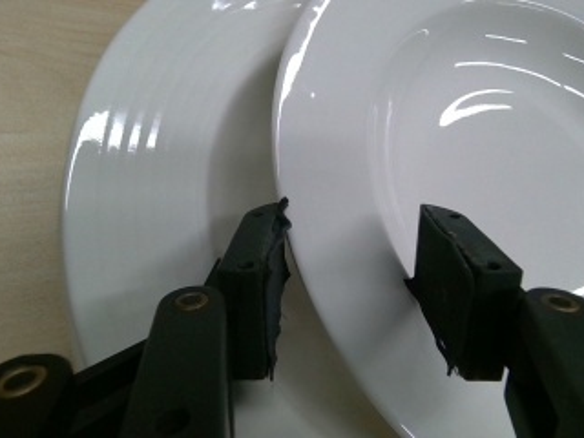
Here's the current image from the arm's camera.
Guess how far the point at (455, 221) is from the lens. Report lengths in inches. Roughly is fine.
approximately 3 in
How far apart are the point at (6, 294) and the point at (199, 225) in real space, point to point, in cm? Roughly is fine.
approximately 6 cm
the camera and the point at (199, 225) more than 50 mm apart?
yes
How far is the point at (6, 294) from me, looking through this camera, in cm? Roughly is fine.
approximately 11 cm
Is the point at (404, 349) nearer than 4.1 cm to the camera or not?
no
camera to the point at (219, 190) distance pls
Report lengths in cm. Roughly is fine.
approximately 10 cm
